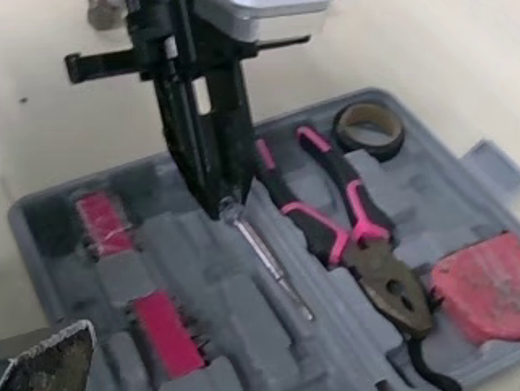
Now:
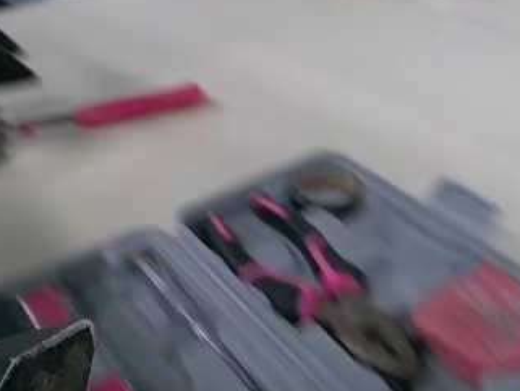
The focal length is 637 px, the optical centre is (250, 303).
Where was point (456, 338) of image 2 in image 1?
[465, 307]
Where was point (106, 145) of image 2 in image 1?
hidden
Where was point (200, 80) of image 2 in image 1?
out of view
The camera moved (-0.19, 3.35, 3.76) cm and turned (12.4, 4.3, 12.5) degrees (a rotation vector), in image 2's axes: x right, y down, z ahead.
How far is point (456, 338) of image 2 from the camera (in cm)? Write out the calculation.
In image 1: (465, 307)
Lens distortion: small
Corrected for the turn = (465, 307) rotated by (-12.4, -4.3, -12.5) degrees = (427, 403)
Shift in y = 403 - 338 = 65 px
Pixels from centre = 403 - 303 = 100 px
Depth = (focal length * move down - pixels from centre * move ahead) / shift = (637 * 3.35 - 100 * 3.76) / 65 = (2133.95 - 376) / 65 = 1757.95 / 65 = 27.0 cm
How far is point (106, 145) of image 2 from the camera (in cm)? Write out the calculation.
In image 1: hidden, so can't triangulate
Depth: about 45.4 cm
